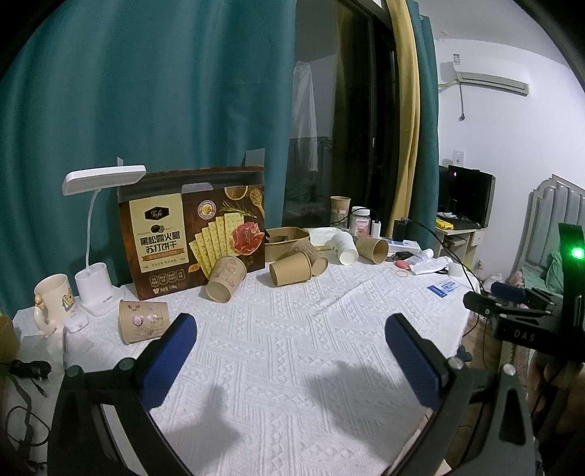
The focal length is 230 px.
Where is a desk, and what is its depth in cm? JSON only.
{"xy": [292, 366], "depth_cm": 30.3}
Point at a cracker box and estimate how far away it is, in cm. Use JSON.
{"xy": [193, 227], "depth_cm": 45.0}
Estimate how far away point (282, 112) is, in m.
0.542
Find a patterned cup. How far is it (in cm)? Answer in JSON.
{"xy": [225, 279], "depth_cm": 43.6}
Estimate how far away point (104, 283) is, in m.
0.379
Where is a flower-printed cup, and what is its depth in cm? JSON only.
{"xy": [143, 321], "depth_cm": 29.0}
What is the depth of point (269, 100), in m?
0.513
